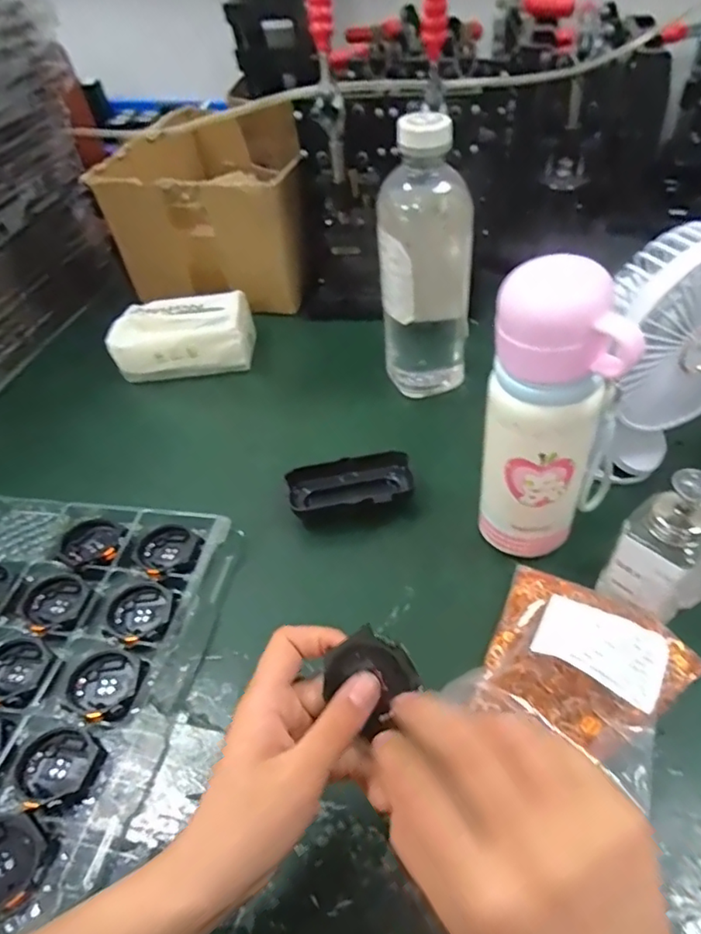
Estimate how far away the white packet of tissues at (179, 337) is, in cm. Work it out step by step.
Edges: (105, 346), (255, 329)
Physical span ≈ 17.0 cm
Span in pixels = √((255 - 105)² + (346 - 329)²) = 151 px
Focal length ≈ 560 px
Distance = focal length · physical span / span in pixels = 560 · 17.0 / 151 = 63.0 cm
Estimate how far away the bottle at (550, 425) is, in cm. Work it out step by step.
Edges: (572, 254), (538, 558)
Physical span ≈ 21.1 cm
Span in pixels = √((572 - 538)² + (558 - 254)²) = 306 px
Distance = focal length · physical span / span in pixels = 560 · 21.1 / 306 = 38.6 cm
